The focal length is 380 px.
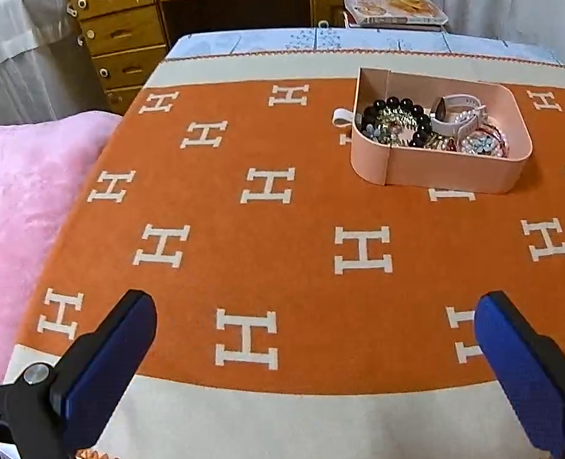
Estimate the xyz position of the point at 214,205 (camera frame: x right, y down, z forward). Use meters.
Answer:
(-0.064, -0.022, 0.352)

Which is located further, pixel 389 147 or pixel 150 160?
pixel 150 160

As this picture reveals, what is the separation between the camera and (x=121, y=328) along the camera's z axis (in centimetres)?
9.4

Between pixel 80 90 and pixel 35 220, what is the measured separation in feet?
3.267

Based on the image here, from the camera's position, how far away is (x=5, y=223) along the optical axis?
1.781 ft

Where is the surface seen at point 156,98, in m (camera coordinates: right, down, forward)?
(-0.174, -0.173, 0.473)

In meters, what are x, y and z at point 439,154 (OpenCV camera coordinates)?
(0.135, -0.063, 0.302)

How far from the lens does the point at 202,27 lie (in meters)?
1.288

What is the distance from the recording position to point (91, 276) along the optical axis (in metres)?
0.317

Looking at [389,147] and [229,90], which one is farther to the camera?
[229,90]

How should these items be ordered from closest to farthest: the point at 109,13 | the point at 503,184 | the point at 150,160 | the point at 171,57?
the point at 503,184
the point at 150,160
the point at 171,57
the point at 109,13

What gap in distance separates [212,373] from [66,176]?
518mm

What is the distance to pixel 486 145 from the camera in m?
0.349

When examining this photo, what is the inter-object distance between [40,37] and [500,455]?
1.561m

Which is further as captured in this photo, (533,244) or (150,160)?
(150,160)

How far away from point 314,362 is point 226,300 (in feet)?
0.276

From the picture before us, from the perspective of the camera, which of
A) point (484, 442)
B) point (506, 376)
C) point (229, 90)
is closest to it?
point (506, 376)

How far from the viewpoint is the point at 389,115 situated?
390 mm

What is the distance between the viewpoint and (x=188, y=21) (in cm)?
121.3

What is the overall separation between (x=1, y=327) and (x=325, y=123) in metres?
0.539

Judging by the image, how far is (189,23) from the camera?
1.216 meters

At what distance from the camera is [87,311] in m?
0.297

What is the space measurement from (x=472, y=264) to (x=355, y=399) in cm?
14.7
